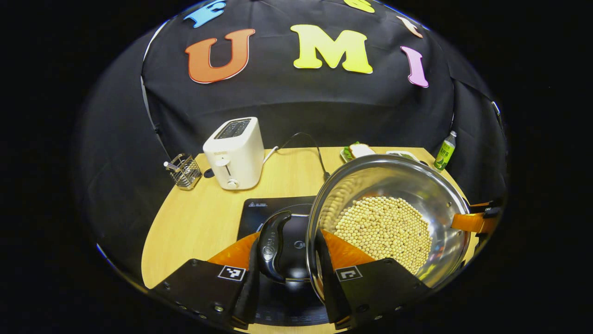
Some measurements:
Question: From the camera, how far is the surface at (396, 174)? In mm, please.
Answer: 200 millimeters.

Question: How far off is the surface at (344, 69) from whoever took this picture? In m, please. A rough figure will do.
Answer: The depth is 0.43 meters.

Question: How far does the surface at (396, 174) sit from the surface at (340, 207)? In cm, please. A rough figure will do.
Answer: Somewhere around 11 centimeters.

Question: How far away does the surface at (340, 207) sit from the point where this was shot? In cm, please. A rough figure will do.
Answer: It's roughly 20 centimeters from the lens.

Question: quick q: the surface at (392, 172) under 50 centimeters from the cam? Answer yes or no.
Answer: yes

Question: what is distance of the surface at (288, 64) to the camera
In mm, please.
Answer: I'd say 410 millimeters.

